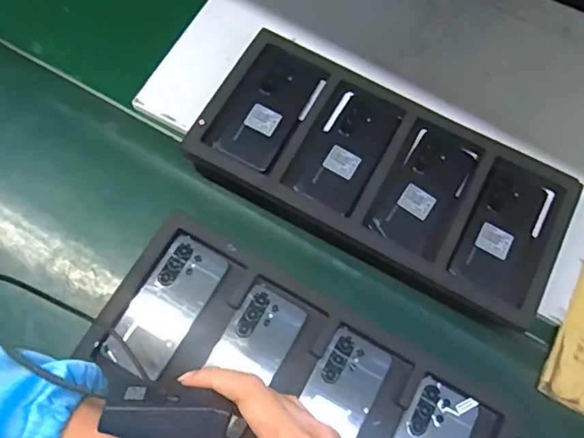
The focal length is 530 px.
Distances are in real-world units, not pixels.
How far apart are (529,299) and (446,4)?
1.780 ft

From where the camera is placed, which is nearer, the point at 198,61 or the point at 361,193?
the point at 361,193

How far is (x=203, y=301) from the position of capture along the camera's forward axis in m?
0.653

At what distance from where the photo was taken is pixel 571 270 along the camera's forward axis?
751 millimetres

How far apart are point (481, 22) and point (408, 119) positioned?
0.332 m

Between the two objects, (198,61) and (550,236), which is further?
(198,61)

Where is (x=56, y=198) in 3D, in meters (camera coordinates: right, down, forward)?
(-0.346, -0.031, 0.781)

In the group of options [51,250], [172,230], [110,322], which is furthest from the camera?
[51,250]

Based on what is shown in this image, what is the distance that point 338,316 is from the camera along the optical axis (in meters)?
0.645

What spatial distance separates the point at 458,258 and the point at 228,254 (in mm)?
289

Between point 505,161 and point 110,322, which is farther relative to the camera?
point 505,161

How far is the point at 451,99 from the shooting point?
2.917 ft

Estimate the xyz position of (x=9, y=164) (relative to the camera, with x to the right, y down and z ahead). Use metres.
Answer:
(-0.415, -0.080, 0.779)

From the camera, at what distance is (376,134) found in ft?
2.365

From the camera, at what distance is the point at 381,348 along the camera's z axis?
63.9 cm

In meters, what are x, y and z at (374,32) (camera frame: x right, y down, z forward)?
(0.135, -0.304, 0.866)

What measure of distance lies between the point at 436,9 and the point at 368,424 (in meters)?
0.685

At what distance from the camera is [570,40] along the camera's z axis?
2.986 feet

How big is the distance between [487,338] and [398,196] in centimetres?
23.0

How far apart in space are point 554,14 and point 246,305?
73.4 centimetres

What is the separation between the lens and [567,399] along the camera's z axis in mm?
706

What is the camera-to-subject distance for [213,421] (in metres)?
0.298

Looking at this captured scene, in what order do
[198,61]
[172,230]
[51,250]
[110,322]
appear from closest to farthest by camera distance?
[110,322] → [172,230] → [51,250] → [198,61]
